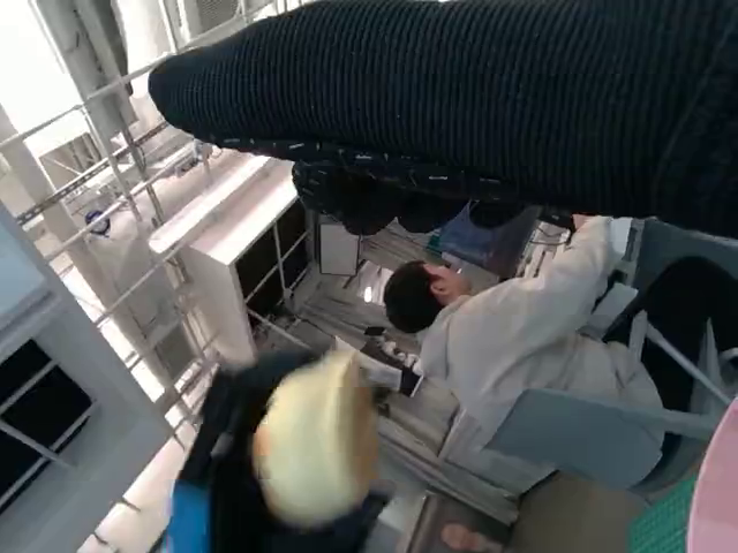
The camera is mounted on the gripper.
Q: Would the point at (573, 156) be more than 100mm from the camera in this shot? Reply YES or NO.
A: NO
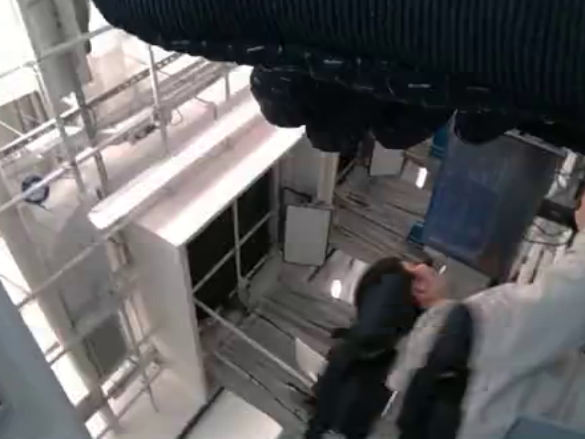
Q: Would the point at (564, 5) be more than 95mm from the camera in this shot? Reply YES or NO.
A: NO
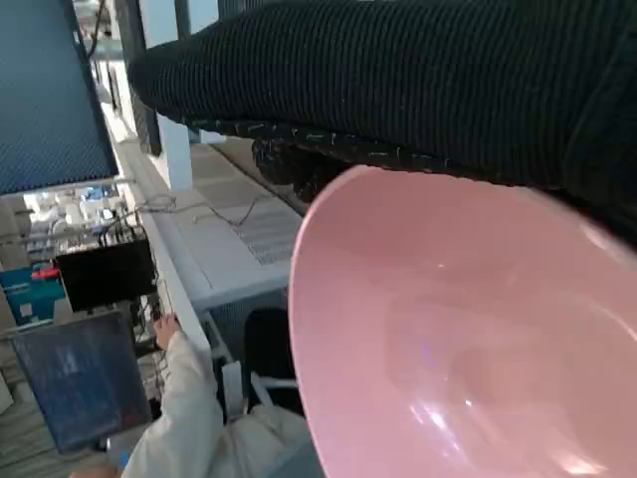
Q: Would the point at (513, 412) be more than 300mm from the camera in this shot? Reply YES or NO.
A: NO
